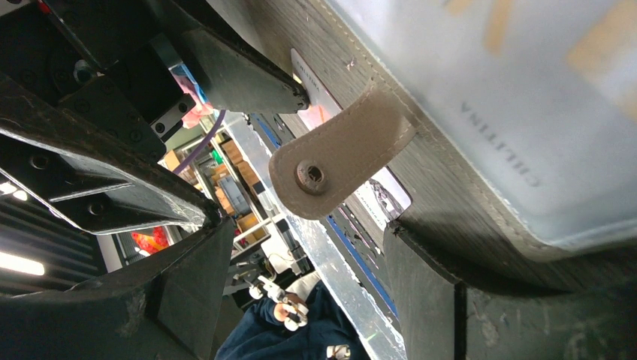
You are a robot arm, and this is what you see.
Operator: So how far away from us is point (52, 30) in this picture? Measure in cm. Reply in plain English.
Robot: Measured from the camera, point (52, 30) is 15 centimeters away.
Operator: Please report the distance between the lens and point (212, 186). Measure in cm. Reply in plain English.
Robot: The estimated depth of point (212, 186) from the camera is 350 centimeters.
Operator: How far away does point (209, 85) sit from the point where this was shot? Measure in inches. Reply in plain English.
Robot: Point (209, 85) is at a depth of 7 inches.
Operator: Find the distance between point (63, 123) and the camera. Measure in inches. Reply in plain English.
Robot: Point (63, 123) is at a depth of 5 inches.
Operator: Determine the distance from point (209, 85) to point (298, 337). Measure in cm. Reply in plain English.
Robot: Point (209, 85) and point (298, 337) are 100 centimeters apart.
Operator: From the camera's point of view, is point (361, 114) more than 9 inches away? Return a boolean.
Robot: false
